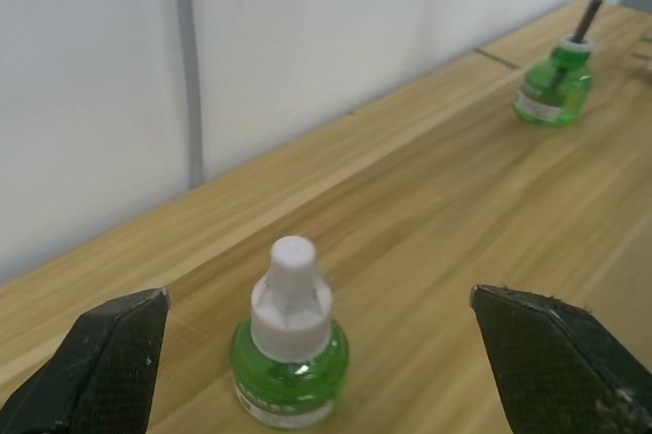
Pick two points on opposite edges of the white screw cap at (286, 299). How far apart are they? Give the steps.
Physical span ≈ 2.6 cm
Edge pixels: (251, 299), (331, 299)
Span in pixels = 331 - 251 = 80 px
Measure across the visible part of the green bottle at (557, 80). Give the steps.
Physical span ≈ 4.2 cm
Edge pixels: (529, 70), (588, 92)
Span in pixels = √((588 - 529)² + (92 - 70)²) = 63 px
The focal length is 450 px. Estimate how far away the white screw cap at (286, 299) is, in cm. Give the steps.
Depth = focal length × physical span / span in pixels = 450 × 2.6 / 80 = 14.6 cm
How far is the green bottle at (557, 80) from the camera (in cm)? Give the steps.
Depth = focal length × physical span / span in pixels = 450 × 4.2 / 63 = 30.0 cm
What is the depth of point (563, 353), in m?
0.071
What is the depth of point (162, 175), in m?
0.261
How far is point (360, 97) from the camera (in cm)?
34.6
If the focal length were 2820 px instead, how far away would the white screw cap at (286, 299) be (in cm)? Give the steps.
Depth = focal length × physical span / span in pixels = 2820 × 2.6 / 80 = 91.7 cm
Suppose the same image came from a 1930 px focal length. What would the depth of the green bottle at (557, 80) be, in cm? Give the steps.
Depth = focal length × physical span / span in pixels = 1930 × 4.2 / 63 = 128.7 cm
